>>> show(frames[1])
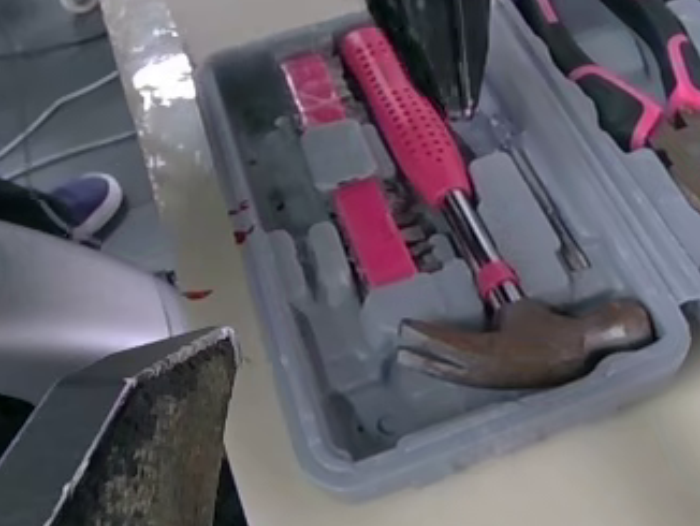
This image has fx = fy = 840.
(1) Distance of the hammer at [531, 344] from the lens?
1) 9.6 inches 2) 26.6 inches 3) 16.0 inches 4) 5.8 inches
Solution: 1) 9.6 inches
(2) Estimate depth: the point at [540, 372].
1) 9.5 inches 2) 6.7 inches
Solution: 1) 9.5 inches
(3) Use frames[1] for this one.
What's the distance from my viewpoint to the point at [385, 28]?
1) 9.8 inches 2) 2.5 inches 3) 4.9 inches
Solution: 1) 9.8 inches
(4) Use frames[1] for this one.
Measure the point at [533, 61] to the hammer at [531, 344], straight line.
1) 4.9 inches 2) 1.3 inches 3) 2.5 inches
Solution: 1) 4.9 inches
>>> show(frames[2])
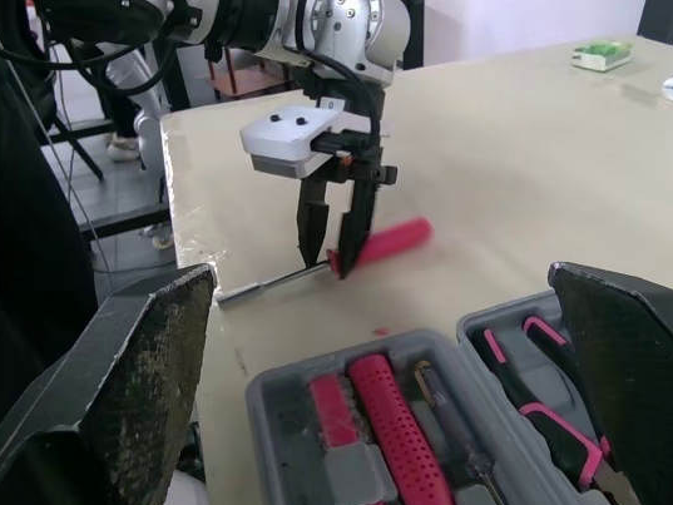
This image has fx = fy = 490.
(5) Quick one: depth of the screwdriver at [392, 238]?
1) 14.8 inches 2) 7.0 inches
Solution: 1) 14.8 inches
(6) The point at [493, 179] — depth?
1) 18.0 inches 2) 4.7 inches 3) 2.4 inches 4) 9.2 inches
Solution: 1) 18.0 inches
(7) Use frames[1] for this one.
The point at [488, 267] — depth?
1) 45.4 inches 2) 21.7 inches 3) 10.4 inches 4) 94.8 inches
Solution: 3) 10.4 inches
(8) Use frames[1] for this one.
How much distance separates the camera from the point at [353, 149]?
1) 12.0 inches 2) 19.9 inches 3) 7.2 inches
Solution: 1) 12.0 inches
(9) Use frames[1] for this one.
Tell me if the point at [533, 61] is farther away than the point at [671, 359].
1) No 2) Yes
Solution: 2) Yes
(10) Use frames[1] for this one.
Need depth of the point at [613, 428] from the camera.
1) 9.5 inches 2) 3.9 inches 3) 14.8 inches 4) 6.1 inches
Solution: 1) 9.5 inches
